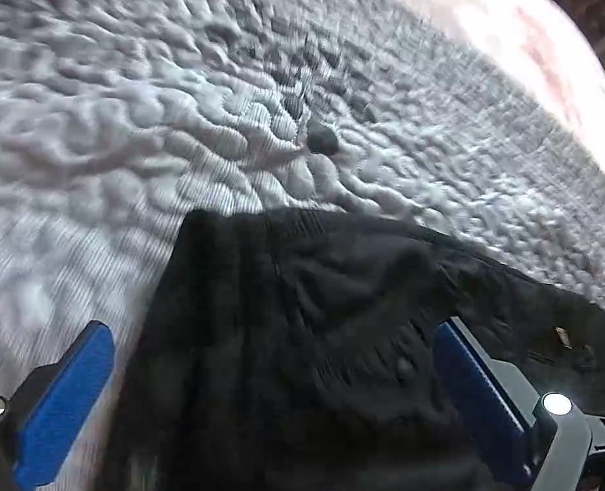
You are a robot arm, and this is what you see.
Q: Can you tell how far point column 155, row 298 is from the camera?
A: ~0.186 m
Q: Can you tell how far point column 290, row 264 is from the camera?
A: ~0.224 m
Q: Can you tell how far point column 376, row 276 is from the camera?
A: ~0.242 m
Q: Can you tell how far point column 346, row 336 is from the camera?
A: ~0.221 m
Q: Can you tell how far point column 465, row 52 is from the camera?
A: ~0.453 m
Q: Can you tell how far point column 504, row 124 is from the camera?
A: ~0.425 m
Q: Give me the range from the camera to point column 422, row 38.
A: ~0.406 m
Q: Judging from the image, how far is point column 422, row 38 from point column 346, row 336?
A: ~0.363 m
